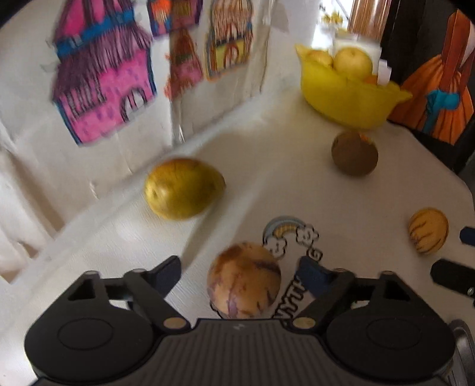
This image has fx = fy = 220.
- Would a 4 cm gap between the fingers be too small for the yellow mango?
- yes
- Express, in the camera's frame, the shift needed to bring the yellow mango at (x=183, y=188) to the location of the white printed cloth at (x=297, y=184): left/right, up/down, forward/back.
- 10 cm to the right, 1 cm up, 8 cm forward
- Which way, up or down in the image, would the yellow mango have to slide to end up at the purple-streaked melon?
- down
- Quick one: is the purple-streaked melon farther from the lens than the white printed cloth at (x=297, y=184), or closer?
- closer
